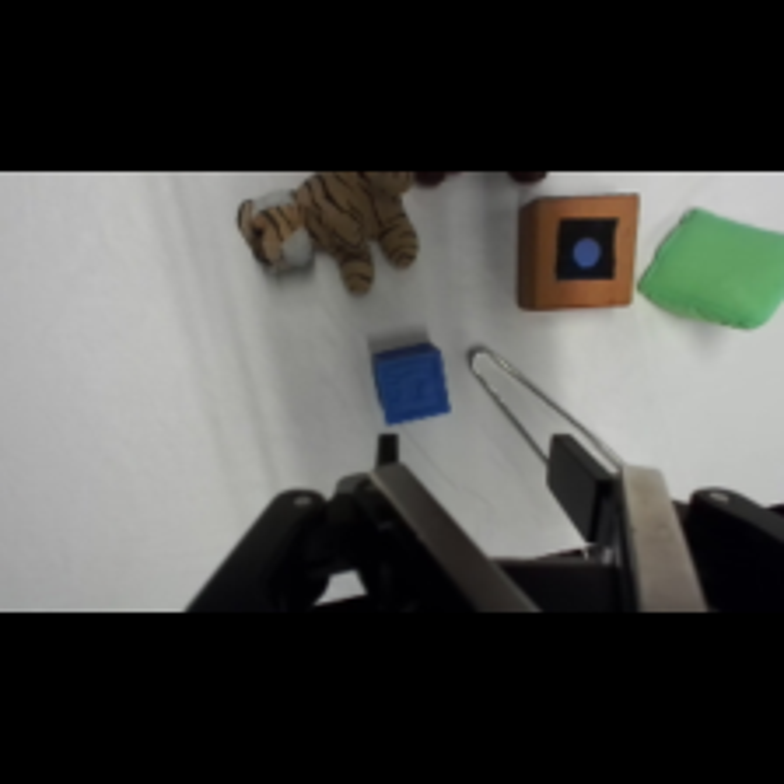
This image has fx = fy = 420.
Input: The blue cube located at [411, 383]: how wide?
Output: Approx. 5.6 cm.
